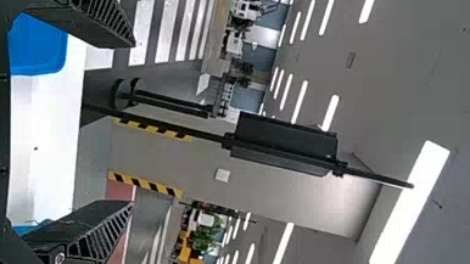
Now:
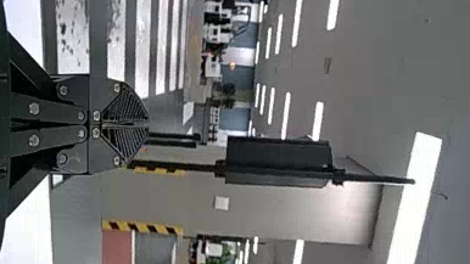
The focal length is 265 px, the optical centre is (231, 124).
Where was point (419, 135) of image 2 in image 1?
[428, 144]
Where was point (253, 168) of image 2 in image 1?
[260, 146]
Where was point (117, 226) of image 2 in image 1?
[121, 179]
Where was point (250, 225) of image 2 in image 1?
[245, 201]
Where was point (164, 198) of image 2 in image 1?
[169, 161]
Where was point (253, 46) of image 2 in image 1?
[279, 28]
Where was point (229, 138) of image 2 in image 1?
[241, 113]
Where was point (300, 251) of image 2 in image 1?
[288, 234]
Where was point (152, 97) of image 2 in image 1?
[172, 63]
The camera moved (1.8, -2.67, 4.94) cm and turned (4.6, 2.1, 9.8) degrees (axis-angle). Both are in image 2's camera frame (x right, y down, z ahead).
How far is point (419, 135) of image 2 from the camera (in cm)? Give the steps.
In image 1: (428, 144)
Lens distortion: small
With the camera's turn undone = (428, 144) rotated by (-4.6, -2.1, -9.8) degrees = (416, 132)
Parallax in x = 416 − 419 = -3 px, too small to triangulate
Depth by eye ≈ 206.8 cm
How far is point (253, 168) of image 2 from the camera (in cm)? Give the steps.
In image 1: (260, 146)
Lens distortion: small
With the camera's turn undone = (260, 146) rotated by (-4.6, -2.1, -9.8) degrees = (256, 163)
Parallax in y = 163 − 168 = -5 px, too small to triangulate
Depth by eye ≈ 169.0 cm
